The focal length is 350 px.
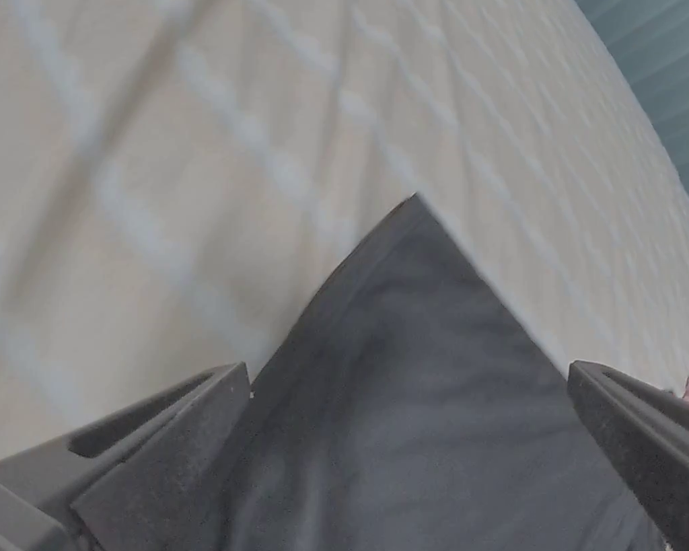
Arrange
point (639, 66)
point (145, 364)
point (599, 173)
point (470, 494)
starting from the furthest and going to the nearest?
point (639, 66) > point (599, 173) > point (470, 494) > point (145, 364)

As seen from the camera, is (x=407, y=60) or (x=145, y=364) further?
(x=407, y=60)

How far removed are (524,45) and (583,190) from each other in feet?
0.730

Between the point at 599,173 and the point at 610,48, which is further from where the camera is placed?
the point at 610,48

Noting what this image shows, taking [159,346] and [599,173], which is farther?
[599,173]

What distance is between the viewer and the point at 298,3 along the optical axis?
0.667 ft

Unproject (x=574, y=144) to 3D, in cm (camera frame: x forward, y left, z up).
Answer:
(37.6, -30.4, 16.4)

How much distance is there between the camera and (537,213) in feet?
0.974

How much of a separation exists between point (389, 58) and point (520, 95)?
195mm

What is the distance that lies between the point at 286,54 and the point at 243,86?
1.62 inches

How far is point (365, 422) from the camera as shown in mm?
181

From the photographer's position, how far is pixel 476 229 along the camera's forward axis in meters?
0.251

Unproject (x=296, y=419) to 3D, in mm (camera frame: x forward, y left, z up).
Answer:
(165, 23, -68)

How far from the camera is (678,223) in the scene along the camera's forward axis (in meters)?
0.626

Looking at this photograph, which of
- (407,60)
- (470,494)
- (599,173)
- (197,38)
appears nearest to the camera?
(197,38)

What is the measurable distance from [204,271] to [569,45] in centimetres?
72.8

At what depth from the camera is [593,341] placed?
0.310m

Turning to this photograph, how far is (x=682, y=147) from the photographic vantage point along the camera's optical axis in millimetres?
908

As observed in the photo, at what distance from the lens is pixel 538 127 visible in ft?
1.095

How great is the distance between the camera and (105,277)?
0.468ft

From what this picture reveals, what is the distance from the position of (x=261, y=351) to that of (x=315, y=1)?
0.786 ft

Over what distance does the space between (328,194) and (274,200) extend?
0.105ft

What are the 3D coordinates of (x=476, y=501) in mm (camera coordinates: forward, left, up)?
(205, -79, -152)
